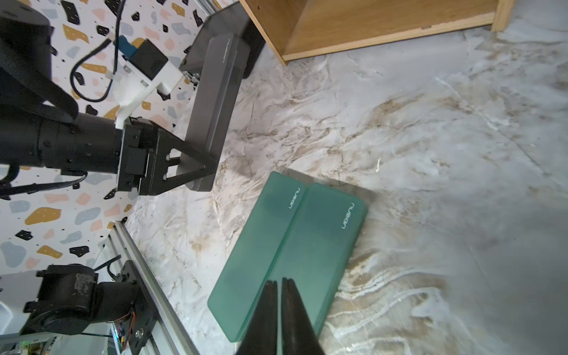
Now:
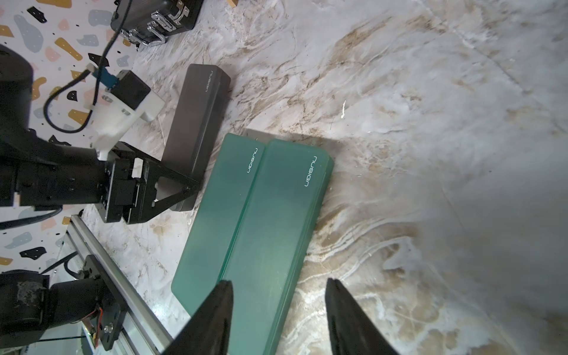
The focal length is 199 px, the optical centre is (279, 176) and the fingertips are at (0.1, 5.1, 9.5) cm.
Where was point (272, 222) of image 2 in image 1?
[310, 255]
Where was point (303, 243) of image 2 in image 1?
[337, 279]
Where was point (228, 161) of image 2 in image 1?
[271, 195]
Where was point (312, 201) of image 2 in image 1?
[348, 242]
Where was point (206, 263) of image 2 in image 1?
[243, 285]
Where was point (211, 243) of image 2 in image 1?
[250, 266]
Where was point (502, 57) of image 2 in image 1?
[523, 141]
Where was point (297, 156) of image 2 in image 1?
[336, 199]
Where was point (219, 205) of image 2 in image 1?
[260, 233]
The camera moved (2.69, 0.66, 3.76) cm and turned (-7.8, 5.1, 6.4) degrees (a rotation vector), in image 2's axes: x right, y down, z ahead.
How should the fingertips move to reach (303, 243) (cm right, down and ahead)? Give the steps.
Match in image 1: (337, 279)
Lens distortion: small
Corrected for the turn = (337, 279) rotated by (7.8, -5.1, -6.4) degrees = (324, 239)
Disparity in x = 324 − 303 = 21 px
Pixels from centre = 324 − 279 = 45 px
Depth = (focal length × move right − pixels from centre × move ahead) ÷ disparity = (199 × 2.69 − 45 × 3.76) ÷ 21 = (535.31 − 169.2) ÷ 21 = 366.11 ÷ 21 = 17.4 cm
Right of the camera ≈ 2.1 cm
Down from the camera ≈ 5.4 cm
From the fingertips = (right, down, depth) − fingertips = (2.1, 5.4, 17.4) − (0.1, 5.1, 9.5) = (2.0, 0.3, 7.9) cm
Would closing now pinch that exact spot? no
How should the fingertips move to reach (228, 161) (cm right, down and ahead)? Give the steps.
Match in image 1: (271, 195)
Lens distortion: small
Corrected for the turn = (271, 195) rotated by (7.8, -5.1, -6.4) degrees = (254, 170)
Disparity in x = 254 − 228 = 26 px
Pixels from centre = 254 − 279 = -25 px
Depth = (focal length × move right − pixels from centre × move ahead) ÷ disparity = (199 × 2.69 − (-25) × 3.76) ÷ 26 = (535.31 − (-94)) ÷ 26 = 629.31 ÷ 26 = 24.2 cm
Right of the camera ≈ -6.3 cm
Down from the camera ≈ -1.7 cm
From the fingertips = (right, down, depth) − fingertips = (-6.3, -1.7, 24.2) − (0.1, 5.1, 9.5) = (-6.4, -6.8, 14.7) cm
Would closing now pinch that exact spot? no
